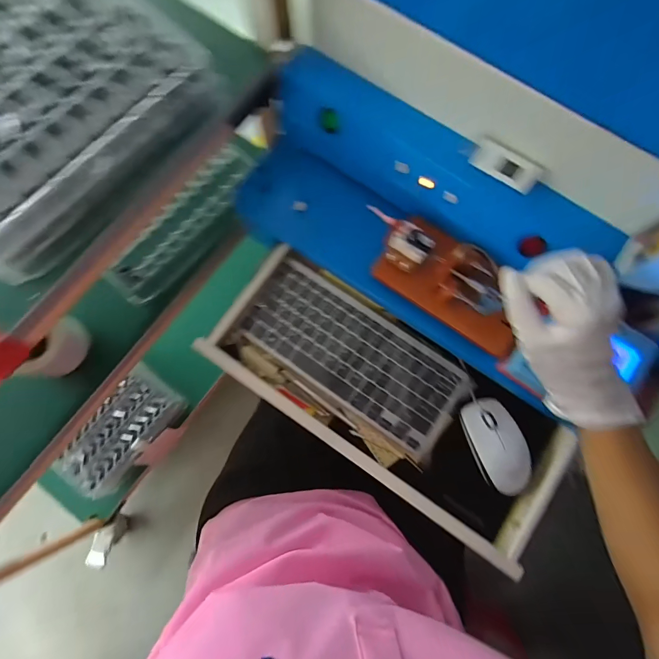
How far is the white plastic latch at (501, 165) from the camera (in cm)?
34.5
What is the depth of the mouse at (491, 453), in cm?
42.5
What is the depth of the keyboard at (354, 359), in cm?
45.6
